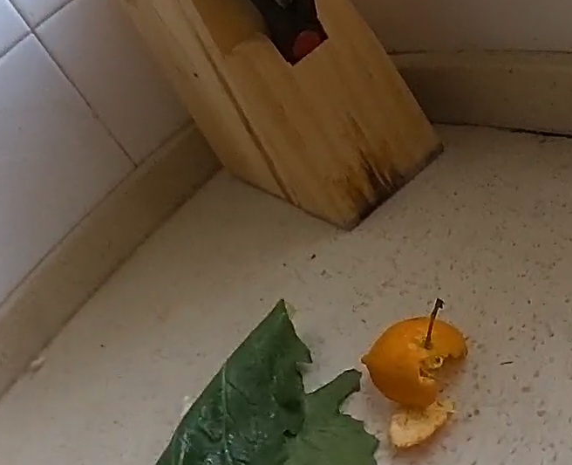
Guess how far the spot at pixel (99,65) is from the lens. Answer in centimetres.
43.4 cm

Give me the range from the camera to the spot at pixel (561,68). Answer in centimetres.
28.3 cm

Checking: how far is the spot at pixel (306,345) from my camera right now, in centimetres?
28.6 cm

